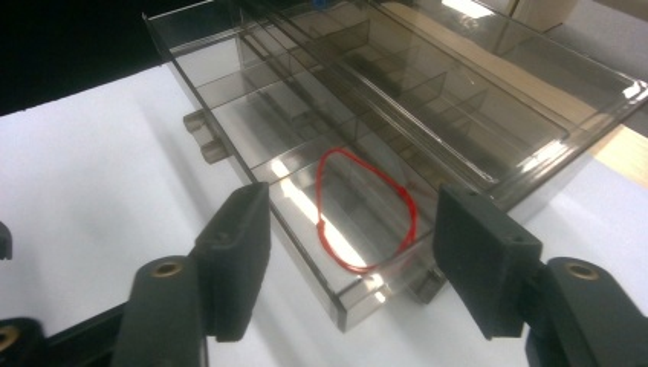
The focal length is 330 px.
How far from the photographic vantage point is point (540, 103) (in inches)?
7.57

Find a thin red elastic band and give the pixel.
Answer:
(367, 210)

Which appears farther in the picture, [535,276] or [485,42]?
[485,42]

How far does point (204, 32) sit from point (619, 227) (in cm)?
33.5

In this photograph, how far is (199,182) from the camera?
257mm

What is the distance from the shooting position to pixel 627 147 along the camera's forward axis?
0.314m

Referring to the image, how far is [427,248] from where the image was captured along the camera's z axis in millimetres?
126

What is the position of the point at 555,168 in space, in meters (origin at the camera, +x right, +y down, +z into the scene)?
(0.094, -0.006, 0.133)

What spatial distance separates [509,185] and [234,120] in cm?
23.5

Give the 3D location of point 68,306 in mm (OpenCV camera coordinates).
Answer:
(-155, 75, 200)

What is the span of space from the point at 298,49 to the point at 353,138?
2.62 inches

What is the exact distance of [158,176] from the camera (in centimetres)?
25.9

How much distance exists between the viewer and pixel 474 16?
223mm

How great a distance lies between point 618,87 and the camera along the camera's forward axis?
170 millimetres

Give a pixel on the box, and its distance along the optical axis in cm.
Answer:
(398, 115), 15.2 cm

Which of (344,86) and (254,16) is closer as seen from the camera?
(344,86)

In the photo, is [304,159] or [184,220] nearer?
[184,220]

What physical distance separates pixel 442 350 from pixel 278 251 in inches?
4.57

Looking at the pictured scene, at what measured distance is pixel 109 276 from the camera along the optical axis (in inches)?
8.35
